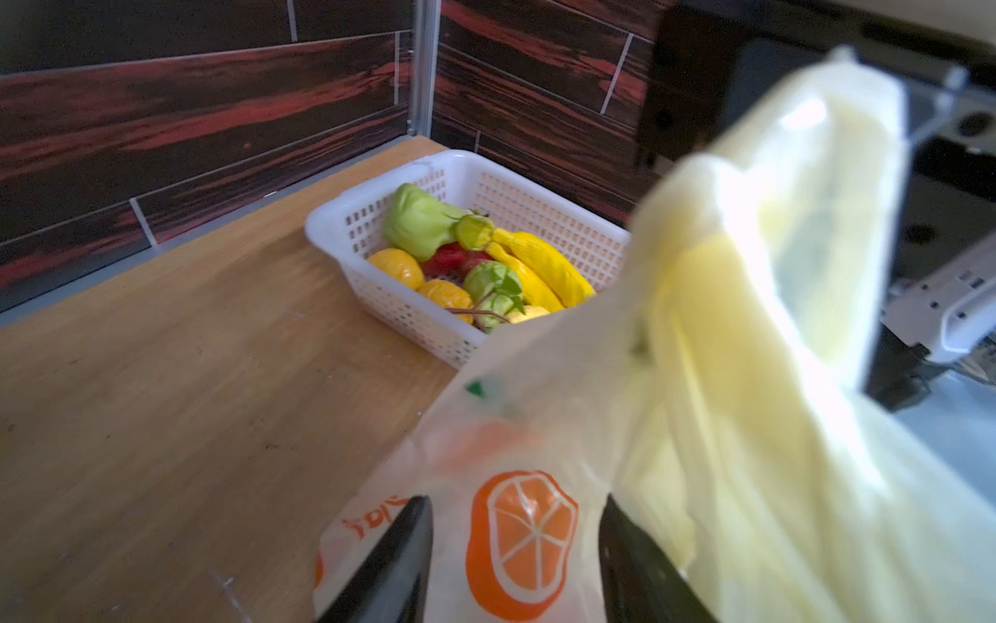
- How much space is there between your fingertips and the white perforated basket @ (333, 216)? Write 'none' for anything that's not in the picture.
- 314 mm
